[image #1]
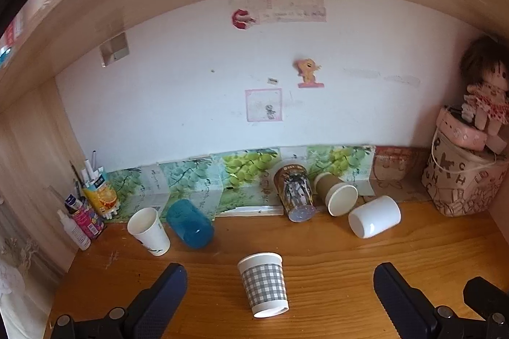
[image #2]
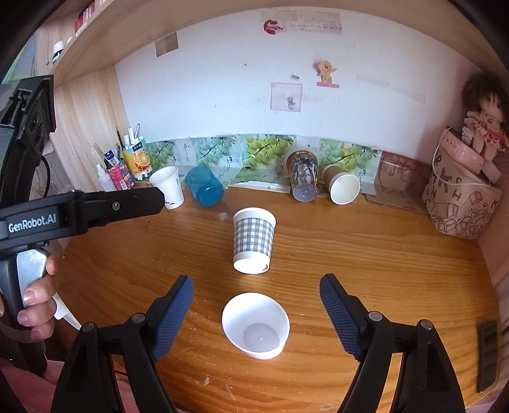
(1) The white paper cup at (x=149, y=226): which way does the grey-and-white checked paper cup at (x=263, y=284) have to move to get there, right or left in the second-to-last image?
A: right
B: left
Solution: B
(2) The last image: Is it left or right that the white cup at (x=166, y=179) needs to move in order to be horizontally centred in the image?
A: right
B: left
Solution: A
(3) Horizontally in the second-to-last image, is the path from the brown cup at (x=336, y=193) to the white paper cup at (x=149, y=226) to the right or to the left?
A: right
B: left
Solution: B
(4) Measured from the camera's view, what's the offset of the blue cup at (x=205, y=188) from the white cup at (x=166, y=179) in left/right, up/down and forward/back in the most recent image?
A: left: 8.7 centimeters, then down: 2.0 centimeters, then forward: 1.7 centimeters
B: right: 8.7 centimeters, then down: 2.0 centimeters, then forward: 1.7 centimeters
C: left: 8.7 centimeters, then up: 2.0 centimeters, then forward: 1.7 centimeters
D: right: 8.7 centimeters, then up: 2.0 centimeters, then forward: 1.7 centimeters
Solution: B
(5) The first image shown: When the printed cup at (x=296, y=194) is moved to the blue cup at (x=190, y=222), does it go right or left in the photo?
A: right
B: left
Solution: B
